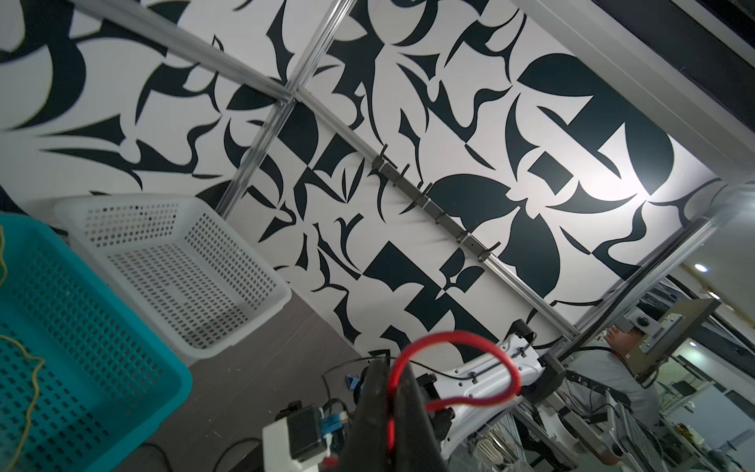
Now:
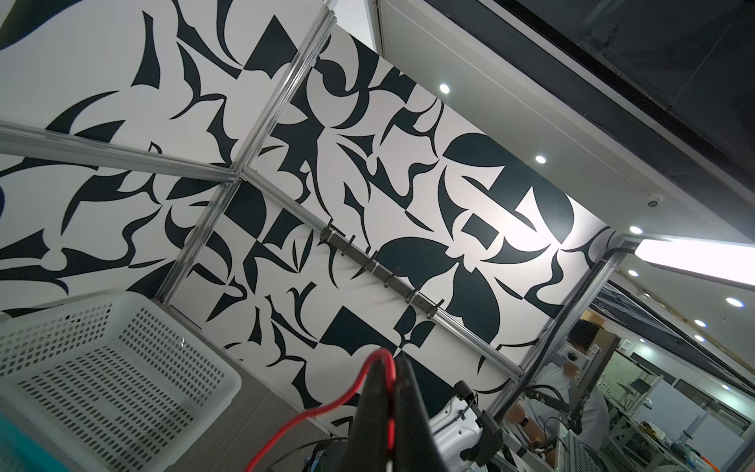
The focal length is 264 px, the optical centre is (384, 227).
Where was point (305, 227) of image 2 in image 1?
[357, 156]
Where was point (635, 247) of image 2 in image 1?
[751, 203]
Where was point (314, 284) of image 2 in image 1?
[361, 216]
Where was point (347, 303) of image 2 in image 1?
[393, 239]
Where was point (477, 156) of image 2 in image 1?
[560, 83]
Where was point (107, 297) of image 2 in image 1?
[174, 197]
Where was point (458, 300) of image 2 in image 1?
[514, 248]
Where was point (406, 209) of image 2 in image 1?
[466, 142]
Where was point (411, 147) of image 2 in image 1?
[481, 69]
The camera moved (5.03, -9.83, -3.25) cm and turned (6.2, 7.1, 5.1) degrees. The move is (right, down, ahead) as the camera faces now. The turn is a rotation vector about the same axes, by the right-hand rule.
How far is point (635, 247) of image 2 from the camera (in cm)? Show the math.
In image 1: (751, 203)
Lens distortion: small
With the camera's turn undone = (751, 203) rotated by (-6.2, -7.1, -5.1) degrees = (664, 207)
Shift in y = 207 − 247 = -40 px
Pixels from centre = 207 − 227 = -20 px
Depth = (focal length × move down − pixels from centre × move ahead) / shift = (264 × (-9.83) − (-20) × (-3.25)) / (-40) = (-2595.12 − 65) / (-40) = -2660.12 / (-40) = 66.5 cm
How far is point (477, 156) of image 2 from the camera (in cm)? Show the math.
In image 1: (560, 83)
Lens distortion: small, but non-square pixels can throw off triangulation
Estimated depth ≈ 75.1 cm
